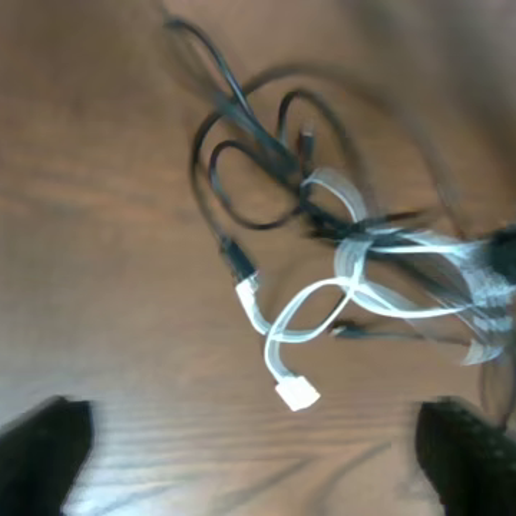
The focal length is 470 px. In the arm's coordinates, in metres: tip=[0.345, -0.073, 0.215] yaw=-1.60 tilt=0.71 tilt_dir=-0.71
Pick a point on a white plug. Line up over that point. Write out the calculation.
White plug: at (300, 394)
Spot straight below the gripper: (82, 333)
Offset right in the picture: about 0.166 m
Offset up in the picture: about -0.053 m
Picture right, in the arm's axes = (cos(yaw), sin(yaw)) = (cos(-1.60), sin(-1.60)) = (-0.029, -1.000)
Picture up, in the arm's axes = (-sin(yaw), cos(yaw)) = (1.000, -0.029)
Move = offset right * picture right + offset up * picture up = 0.166 * (-0.029, -1.000) + (-0.053) * (1.000, -0.029) = (-0.058, -0.164) m
New position = tip + move = (0.345, -0.073) + (-0.058, -0.164) = (0.287, -0.237) m
Distance to move = sqrt((-0.058)^2 + (-0.164)^2) = 0.174 m
Lined up to begin with (within 0.02 m)? 0.174 >= 0.02, so no
